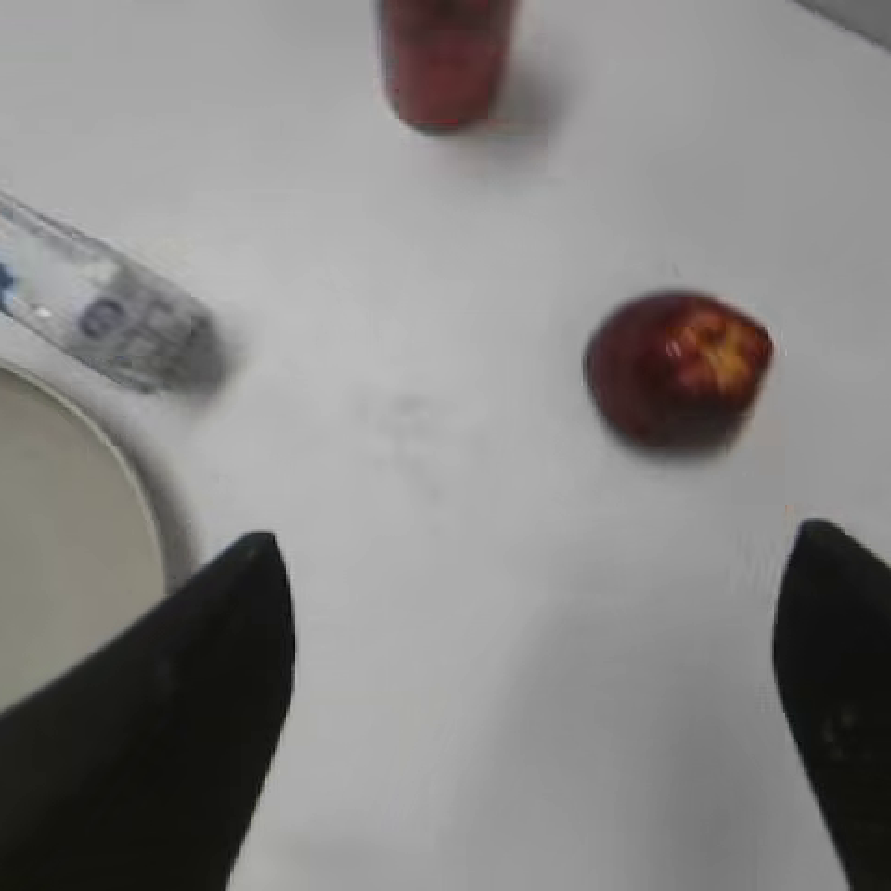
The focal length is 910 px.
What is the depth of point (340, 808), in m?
0.381
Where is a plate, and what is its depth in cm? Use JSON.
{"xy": [10, 539], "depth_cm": 37.6}
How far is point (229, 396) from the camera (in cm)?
39.2
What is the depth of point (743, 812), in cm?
39.2
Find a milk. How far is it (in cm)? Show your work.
Location: (93, 307)
Endpoints: (35, 328), (89, 235)
Apparent size = √((89 - 35)² + (328 - 235)²) = 108 px
Physical size ≈ 3.8 cm
Distance from the camera = focal length × physical size / apparent size = 910 × 3.8 / 108 = 32.0 cm
